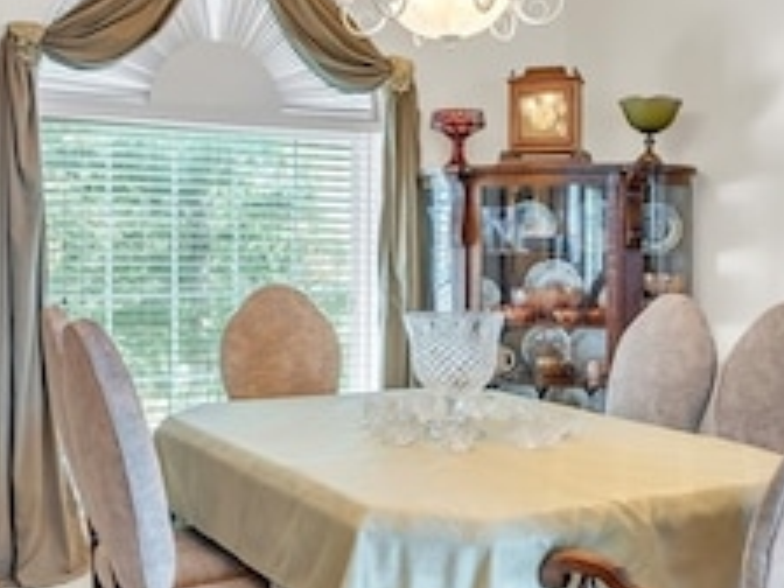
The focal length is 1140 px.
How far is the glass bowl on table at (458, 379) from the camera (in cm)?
291.5
